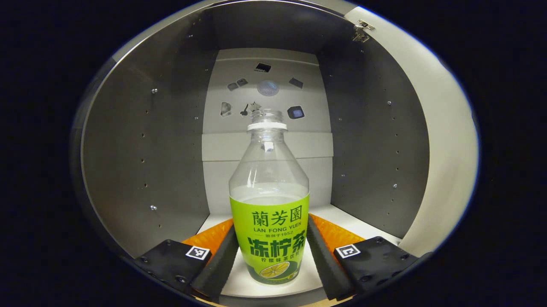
### I wonder if point (243, 227) is further away from the camera than the white cabinet floor @ (351, 219).
No

### I wonder if point (240, 204) is further away from the camera than point (210, 125).
No

### I wonder if point (191, 188) is further away from the camera than point (183, 196).
Yes

### I wonder if point (167, 185) is further away from the camera than point (348, 122).
No

### How far apart are point (210, 125) and the white cabinet floor @ (351, 219) in real space, point to point (metres)?
0.416

### How far is it from point (348, 122) over to point (183, 196) (metres)?
0.380

### Please compute the straight-line distance between point (243, 227) and point (191, 188). Report lengths in metres.
0.209

